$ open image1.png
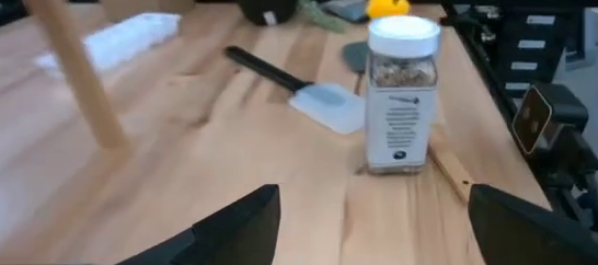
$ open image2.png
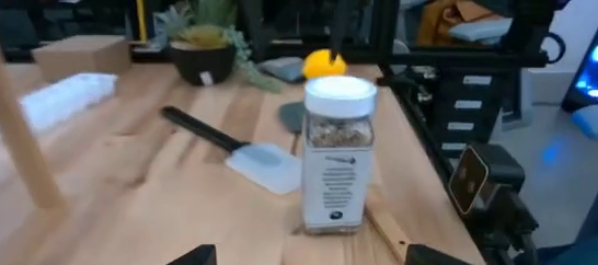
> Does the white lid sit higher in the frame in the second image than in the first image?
no
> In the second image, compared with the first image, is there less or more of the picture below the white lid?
less
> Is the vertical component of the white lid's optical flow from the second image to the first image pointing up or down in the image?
up
